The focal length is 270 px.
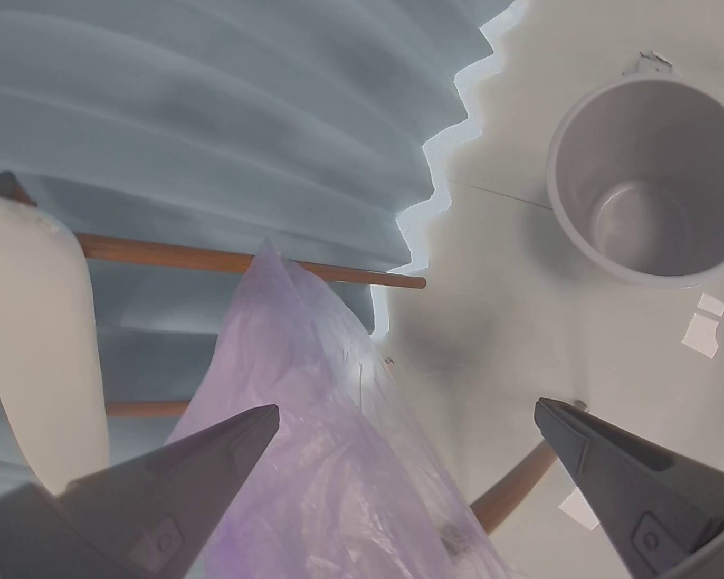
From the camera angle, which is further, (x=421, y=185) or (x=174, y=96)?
(x=421, y=185)

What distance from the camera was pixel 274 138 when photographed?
375mm

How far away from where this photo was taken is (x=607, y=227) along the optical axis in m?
0.31

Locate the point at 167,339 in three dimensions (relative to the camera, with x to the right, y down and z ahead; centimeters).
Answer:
(-35.2, 9.3, 44.1)

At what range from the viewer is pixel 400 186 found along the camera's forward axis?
20.89 inches

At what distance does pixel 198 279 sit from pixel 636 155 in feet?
2.25

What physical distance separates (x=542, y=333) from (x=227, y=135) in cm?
60.8

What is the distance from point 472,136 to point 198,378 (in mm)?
798

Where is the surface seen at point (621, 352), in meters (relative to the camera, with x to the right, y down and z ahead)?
(0.398, 0.107, 0.305)

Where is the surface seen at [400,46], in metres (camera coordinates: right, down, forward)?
(0.053, -0.421, 0.364)

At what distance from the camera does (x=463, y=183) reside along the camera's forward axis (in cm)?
58.5

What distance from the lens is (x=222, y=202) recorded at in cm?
36.8

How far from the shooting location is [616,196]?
0.29m

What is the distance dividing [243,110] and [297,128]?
0.274ft

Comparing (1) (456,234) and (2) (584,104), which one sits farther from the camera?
(1) (456,234)

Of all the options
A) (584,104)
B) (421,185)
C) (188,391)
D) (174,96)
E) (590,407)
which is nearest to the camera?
(584,104)

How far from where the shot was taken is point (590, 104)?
0.601 ft

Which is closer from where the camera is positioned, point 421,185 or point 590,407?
point 590,407

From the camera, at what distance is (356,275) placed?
0.46 m

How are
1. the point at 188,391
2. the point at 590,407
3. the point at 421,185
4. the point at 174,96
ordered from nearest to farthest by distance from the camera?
the point at 174,96 < the point at 590,407 < the point at 188,391 < the point at 421,185

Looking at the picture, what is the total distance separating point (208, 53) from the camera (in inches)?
10.60

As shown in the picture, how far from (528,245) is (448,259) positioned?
18.7 cm

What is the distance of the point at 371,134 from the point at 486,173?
0.895 ft
